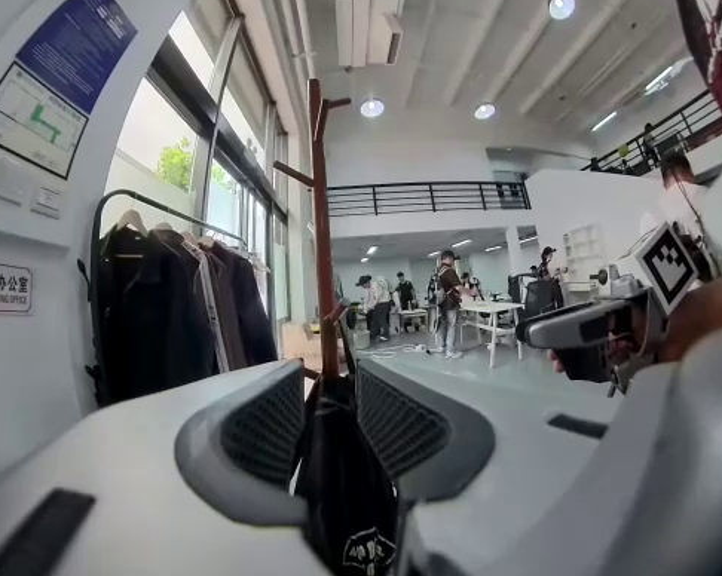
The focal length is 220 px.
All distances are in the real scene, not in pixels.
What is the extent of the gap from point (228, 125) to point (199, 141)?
38.4 centimetres

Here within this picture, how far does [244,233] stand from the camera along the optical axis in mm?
2082

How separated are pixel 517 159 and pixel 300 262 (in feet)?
21.602

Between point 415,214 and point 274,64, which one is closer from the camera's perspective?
point 274,64

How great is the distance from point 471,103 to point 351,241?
4893 mm

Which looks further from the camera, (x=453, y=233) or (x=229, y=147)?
(x=453, y=233)

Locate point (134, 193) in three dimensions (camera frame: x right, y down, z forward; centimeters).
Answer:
(-72.9, -28.4, 46.5)

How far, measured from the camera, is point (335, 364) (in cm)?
39.5

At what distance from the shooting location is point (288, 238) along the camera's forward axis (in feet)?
12.652

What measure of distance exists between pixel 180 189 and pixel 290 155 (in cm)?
344.1

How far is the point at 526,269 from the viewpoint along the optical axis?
5.234 meters

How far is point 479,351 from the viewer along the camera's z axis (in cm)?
343.5

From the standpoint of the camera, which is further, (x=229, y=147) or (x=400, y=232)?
(x=400, y=232)

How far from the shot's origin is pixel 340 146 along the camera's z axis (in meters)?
4.730

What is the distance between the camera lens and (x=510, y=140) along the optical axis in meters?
4.977

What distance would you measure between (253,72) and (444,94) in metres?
4.469

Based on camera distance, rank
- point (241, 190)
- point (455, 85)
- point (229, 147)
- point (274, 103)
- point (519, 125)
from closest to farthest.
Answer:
1. point (229, 147)
2. point (241, 190)
3. point (274, 103)
4. point (455, 85)
5. point (519, 125)

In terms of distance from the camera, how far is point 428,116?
4776 millimetres

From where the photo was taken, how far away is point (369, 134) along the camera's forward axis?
474.9 centimetres

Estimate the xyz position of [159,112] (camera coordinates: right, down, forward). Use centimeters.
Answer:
(-120.9, -104.9, 77.2)

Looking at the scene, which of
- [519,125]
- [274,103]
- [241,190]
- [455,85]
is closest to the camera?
[241,190]

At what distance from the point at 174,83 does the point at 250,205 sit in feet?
4.902

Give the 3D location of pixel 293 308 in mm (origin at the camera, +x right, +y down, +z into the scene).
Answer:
(-1174, 371, 3833)
